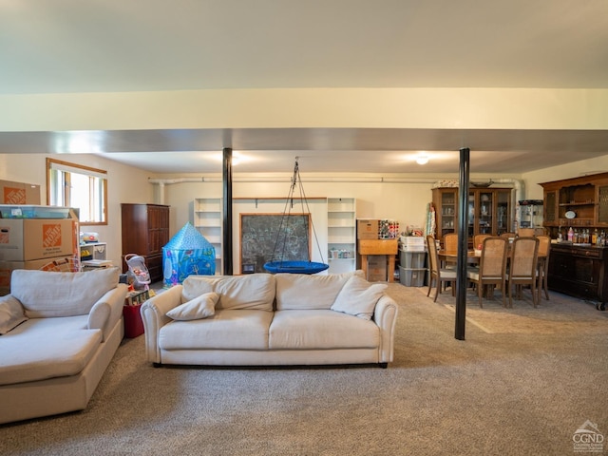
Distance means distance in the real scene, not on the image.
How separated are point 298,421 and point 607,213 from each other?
5.73 m

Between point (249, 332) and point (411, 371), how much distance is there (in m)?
1.44

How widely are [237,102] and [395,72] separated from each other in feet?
4.47

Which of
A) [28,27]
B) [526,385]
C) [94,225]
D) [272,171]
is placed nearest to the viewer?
[28,27]

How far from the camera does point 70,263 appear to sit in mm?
3691

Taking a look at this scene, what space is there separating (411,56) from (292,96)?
1.03 meters

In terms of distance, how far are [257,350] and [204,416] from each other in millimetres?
663

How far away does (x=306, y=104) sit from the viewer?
2.65 meters

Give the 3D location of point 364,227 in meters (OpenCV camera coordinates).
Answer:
(1.34, -0.01, 6.66)

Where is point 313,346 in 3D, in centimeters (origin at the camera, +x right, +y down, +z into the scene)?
(8, 101, 256)

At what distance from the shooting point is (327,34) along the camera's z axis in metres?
1.86

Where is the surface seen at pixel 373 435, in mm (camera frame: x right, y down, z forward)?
(426, 1266, 1828)

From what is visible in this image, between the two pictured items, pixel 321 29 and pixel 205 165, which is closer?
pixel 321 29

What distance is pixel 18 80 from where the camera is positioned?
247 centimetres

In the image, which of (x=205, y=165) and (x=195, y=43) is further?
(x=205, y=165)

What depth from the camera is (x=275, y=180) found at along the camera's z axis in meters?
6.98

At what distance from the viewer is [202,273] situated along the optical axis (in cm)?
501

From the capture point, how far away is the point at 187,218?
7.21m

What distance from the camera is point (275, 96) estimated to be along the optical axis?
2.67 metres

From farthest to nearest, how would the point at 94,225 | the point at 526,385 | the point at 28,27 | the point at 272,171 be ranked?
the point at 272,171
the point at 94,225
the point at 526,385
the point at 28,27

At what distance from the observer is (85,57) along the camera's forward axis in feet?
7.00

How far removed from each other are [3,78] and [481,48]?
3.66 metres

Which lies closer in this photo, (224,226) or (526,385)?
(526,385)
